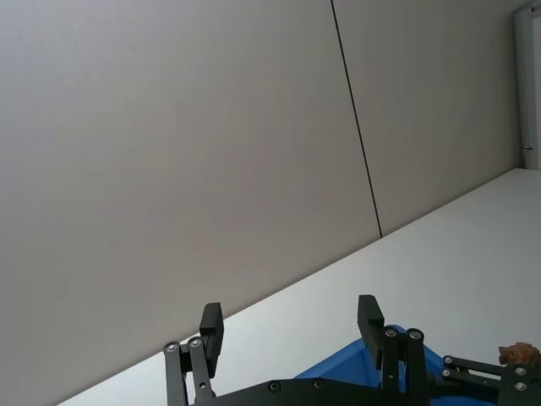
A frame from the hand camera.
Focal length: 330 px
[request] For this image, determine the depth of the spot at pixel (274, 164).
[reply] About 56.4cm from the camera.
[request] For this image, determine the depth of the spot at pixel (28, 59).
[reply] About 41.0cm from the camera.
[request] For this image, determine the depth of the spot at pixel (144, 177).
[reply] About 48.6cm from the camera.
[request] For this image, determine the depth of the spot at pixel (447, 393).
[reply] About 22.6cm from the camera.
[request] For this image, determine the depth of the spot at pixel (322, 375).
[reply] About 33.0cm from the camera.
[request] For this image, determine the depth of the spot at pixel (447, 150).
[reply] About 71.9cm from the camera.
